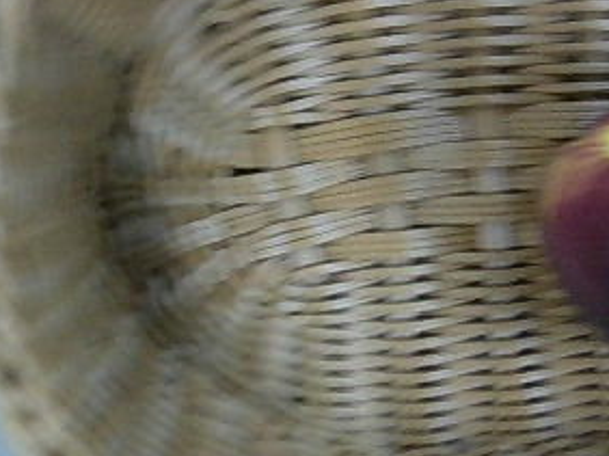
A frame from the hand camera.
Please tell me the depth of the point at <117, 81> as seen from the camera. Report lengths in cm. Answer: 28.7 centimetres.
Which has the lower depth value, the point at <443, 368> or the point at <111, 14>? Answer: The point at <111, 14>.
Tell me which of the point at <46, 351> and the point at <409, 18> is more distant from the lens. Answer: The point at <409, 18>.
Give an estimate of the distance between the point at <443, 368> and the point at <26, 422>. Report lengths in cm. Answer: 13.6 centimetres.
What's the straight distance from the point at <111, 14> over to the point at <409, 18>? Report lengths in cm. Answer: 8.7 centimetres.
